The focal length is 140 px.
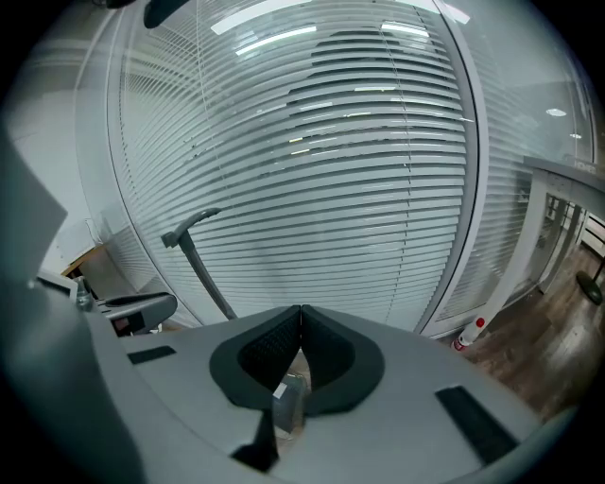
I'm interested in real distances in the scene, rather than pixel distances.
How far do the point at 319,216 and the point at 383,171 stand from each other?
149mm

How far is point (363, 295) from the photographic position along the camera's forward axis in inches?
14.72

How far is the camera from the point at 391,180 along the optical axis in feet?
0.76

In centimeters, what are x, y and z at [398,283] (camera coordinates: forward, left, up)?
(33.9, -25.6, -12.1)

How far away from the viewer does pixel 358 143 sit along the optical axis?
0.695 feet

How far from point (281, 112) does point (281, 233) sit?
0.24 m

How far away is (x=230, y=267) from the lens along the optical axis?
388mm

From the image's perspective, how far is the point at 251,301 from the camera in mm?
451

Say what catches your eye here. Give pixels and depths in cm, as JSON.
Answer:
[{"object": "handle", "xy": [197, 262], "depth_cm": 19.3}]

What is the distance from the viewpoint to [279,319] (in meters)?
0.08

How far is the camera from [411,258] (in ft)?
0.98

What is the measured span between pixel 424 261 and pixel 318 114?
15.85 inches

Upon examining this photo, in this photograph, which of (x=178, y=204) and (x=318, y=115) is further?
(x=178, y=204)

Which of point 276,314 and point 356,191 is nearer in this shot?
point 276,314

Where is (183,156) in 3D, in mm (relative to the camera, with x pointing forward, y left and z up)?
(251, 286, 195)

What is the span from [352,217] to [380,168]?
0.11m

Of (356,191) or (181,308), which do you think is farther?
(181,308)

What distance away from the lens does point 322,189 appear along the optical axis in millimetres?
260
